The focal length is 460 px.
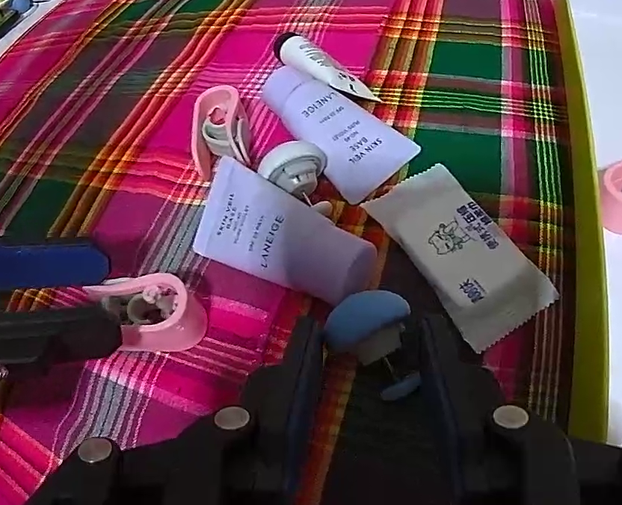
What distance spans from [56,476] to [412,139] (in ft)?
0.566

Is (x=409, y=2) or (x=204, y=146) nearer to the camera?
(x=204, y=146)

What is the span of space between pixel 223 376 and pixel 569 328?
0.112 m

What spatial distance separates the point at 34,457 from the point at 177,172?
0.137m

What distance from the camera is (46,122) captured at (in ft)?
0.854

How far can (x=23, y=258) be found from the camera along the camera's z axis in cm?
13.2

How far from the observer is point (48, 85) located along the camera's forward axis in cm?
29.1

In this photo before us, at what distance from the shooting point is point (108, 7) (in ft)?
1.180

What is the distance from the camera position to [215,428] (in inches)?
3.23

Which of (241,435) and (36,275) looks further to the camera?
(36,275)

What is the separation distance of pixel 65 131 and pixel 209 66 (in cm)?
9.9

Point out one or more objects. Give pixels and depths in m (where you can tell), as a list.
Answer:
- white round cap [294,162]: 0.160 m
- white sachet [466,252]: 0.143 m
- yellow-green box [582,207]
- small white tube [312,57]: 0.202 m

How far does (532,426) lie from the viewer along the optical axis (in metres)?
0.074

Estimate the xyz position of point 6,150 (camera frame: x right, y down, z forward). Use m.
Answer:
(-0.209, -0.062, 0.255)

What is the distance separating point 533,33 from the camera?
0.217 m

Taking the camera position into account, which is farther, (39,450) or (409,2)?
(409,2)

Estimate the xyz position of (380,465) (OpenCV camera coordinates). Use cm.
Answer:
(1.8, 6.0, 11.9)

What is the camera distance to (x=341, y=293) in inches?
5.26
